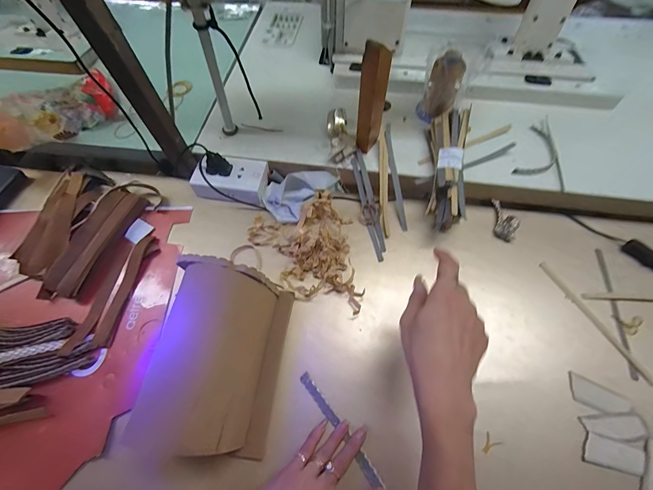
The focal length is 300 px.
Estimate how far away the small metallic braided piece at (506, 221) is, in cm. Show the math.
Endpoints: (498, 200), (500, 240)
Physical size ≈ 6.5 cm
Size in the image = √((500 − 498)² + (240 − 200)²) = 40 px
Depth = focal length × physical size / size in the image = 300 × 6.5 / 40 = 48.8 cm
